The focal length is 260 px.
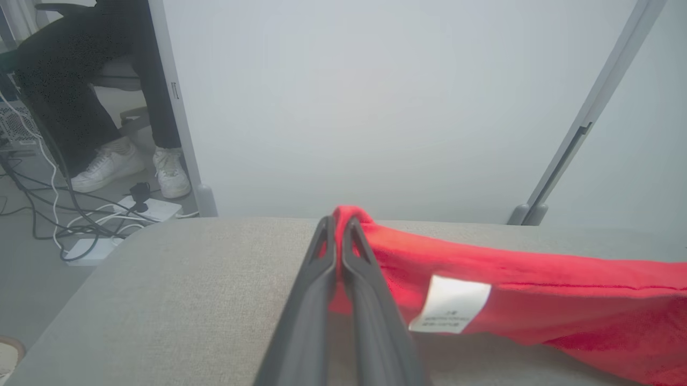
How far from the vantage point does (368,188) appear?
733 millimetres

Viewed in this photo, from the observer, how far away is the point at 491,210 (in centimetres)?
80.8

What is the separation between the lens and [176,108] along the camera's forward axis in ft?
1.92

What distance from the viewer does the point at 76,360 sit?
227mm

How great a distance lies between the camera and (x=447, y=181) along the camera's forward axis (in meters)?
0.74

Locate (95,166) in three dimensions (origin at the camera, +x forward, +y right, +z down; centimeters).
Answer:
(85.0, -80.7, -7.1)

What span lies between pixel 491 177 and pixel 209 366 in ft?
2.49

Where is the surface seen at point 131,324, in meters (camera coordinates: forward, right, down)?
(0.259, -0.210, 0.136)

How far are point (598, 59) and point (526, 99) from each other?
17.2cm

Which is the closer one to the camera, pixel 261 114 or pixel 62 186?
pixel 261 114

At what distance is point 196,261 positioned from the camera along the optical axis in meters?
0.33

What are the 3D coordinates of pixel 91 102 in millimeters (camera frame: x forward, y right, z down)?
(806, -786, -274)

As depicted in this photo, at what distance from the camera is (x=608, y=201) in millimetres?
796

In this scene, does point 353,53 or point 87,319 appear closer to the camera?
point 87,319

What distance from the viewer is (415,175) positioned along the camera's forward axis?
717 mm

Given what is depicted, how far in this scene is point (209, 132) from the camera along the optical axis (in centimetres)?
61.6

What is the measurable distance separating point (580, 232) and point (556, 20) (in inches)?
17.05

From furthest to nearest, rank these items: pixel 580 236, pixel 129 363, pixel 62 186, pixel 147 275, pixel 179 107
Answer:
pixel 62 186 > pixel 179 107 > pixel 580 236 > pixel 147 275 > pixel 129 363

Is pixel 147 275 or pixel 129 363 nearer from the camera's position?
pixel 129 363

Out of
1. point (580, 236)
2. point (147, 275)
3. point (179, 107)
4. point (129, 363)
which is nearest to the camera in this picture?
point (129, 363)

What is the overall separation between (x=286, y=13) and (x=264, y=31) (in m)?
0.05

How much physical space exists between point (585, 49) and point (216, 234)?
0.82 m

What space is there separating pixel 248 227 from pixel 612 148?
94.2cm
